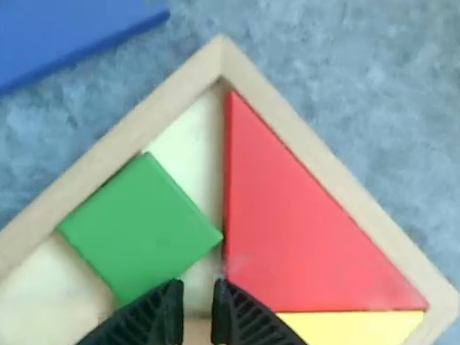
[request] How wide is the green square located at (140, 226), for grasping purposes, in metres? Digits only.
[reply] 0.035
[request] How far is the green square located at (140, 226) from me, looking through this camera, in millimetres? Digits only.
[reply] 119
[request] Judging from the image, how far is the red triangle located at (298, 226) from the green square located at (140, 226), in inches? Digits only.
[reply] 1.9
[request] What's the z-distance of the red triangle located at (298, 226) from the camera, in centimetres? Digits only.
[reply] 12.8
